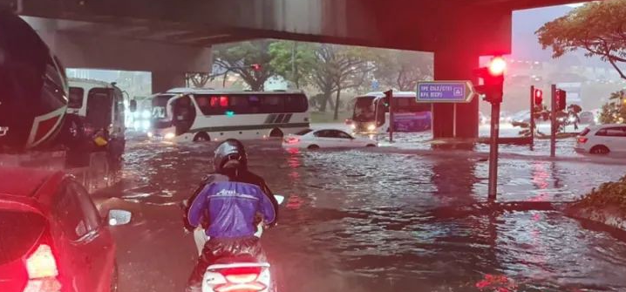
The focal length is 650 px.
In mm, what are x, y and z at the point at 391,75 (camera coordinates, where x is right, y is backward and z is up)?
(7750, -63455, 6920)

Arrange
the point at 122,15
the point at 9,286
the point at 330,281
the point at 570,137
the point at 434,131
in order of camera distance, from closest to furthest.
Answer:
the point at 9,286 → the point at 330,281 → the point at 122,15 → the point at 434,131 → the point at 570,137

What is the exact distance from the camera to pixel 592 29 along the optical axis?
31869 mm

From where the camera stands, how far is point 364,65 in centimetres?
6003

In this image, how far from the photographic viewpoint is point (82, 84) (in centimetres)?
1629

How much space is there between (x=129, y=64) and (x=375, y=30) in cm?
1861

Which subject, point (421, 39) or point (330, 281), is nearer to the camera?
point (330, 281)

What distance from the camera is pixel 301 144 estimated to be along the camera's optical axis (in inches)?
1032

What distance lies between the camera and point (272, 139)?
106 feet

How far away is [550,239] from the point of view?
8682 mm

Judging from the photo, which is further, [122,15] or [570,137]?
[570,137]

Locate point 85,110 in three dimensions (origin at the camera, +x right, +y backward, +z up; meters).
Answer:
(-5.44, -15.82, 0.86)

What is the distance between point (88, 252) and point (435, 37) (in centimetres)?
2194

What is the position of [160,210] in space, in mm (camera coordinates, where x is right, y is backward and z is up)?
(-2636, -11397, -1120)

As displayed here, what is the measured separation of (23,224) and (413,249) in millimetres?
5768

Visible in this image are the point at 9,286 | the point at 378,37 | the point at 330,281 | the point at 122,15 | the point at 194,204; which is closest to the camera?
the point at 9,286

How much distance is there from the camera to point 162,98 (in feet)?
100

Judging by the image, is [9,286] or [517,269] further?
[517,269]

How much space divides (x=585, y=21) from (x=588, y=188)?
2066cm

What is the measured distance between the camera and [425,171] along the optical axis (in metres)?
17.7

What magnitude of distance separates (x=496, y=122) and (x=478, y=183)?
11.1 ft

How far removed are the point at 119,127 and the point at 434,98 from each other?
30.4 ft

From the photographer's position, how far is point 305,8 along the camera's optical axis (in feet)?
64.1
